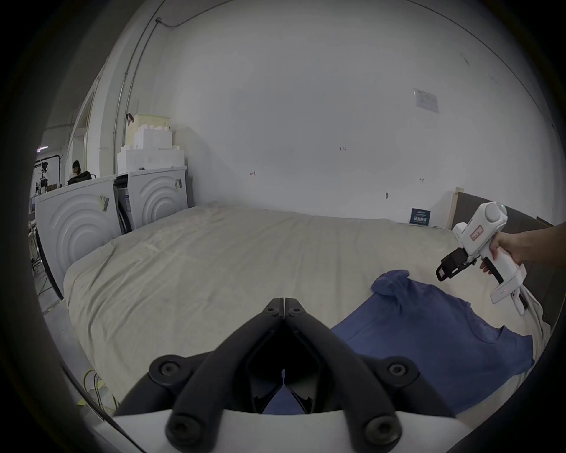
The depth of the spot at (215,163) exceeds that of the spot at (239,342) by 1184 millimeters.
Looking through the camera, the spot at (152,275) is about 376 millimeters away.
The spot at (294,243) has a depth from the camera of 637 millimeters.
The distance between the camera and the spot at (158,180) comes out to 940 millimeters.
Of the spot at (354,185) and the spot at (301,288), nearest the camera position is the spot at (301,288).
